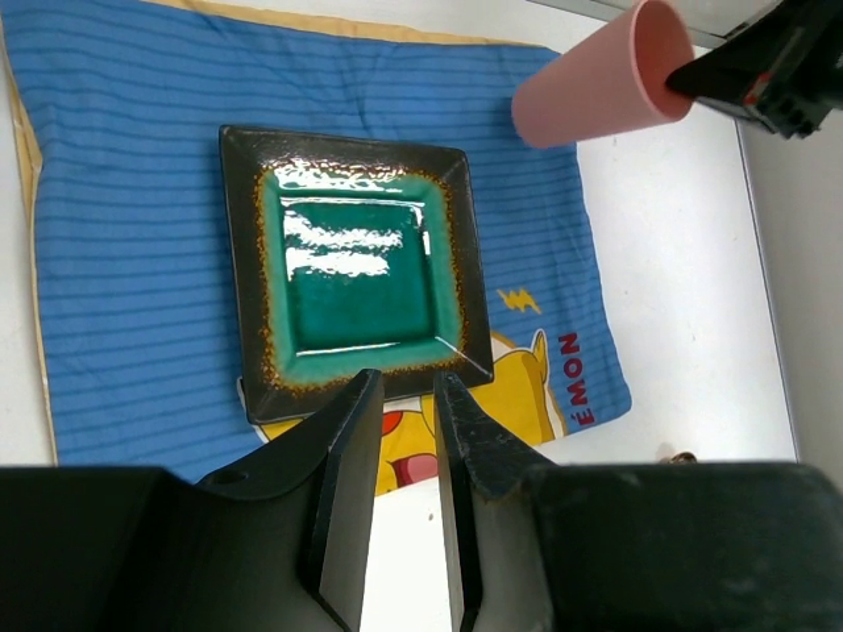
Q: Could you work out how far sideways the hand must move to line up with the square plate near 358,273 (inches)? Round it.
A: 2 inches left
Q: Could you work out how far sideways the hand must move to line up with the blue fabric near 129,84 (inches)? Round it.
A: 7 inches left
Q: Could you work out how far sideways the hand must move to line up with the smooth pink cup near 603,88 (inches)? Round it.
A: 5 inches right
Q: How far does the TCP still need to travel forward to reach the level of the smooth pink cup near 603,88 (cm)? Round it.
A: 28 centimeters
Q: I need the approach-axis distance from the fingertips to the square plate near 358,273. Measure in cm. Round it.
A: 20 centimeters
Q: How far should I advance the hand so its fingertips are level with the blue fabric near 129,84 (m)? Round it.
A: 0.25 meters
